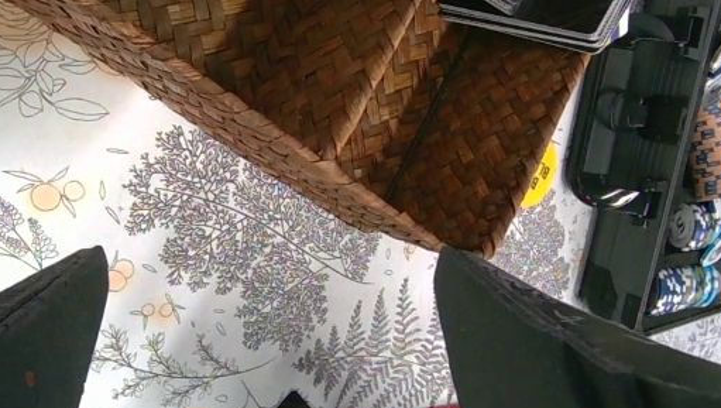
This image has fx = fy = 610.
Say how far the spot at column 250, row 202 is from the wicker basket near column 316, row 82. Reply in plain English.
Answer:
The segment joining the spot at column 250, row 202 and the wicker basket near column 316, row 82 has a length of 0.079 m.
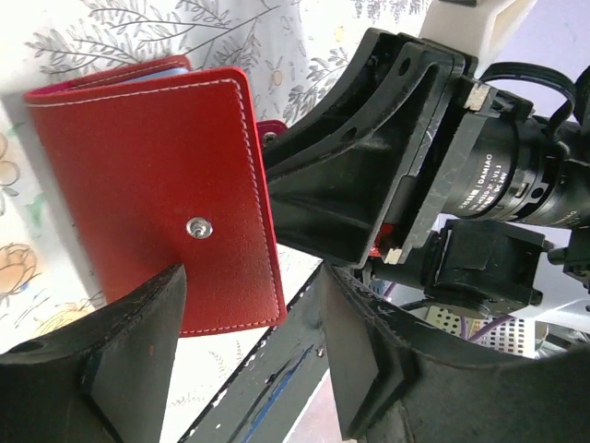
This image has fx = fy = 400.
Say how far the spot at column 80, row 269 is from the snap stud near column 199, row 226. Reply in plain English.
Answer:
The segment joining the spot at column 80, row 269 and the snap stud near column 199, row 226 has a length of 0.062 m.
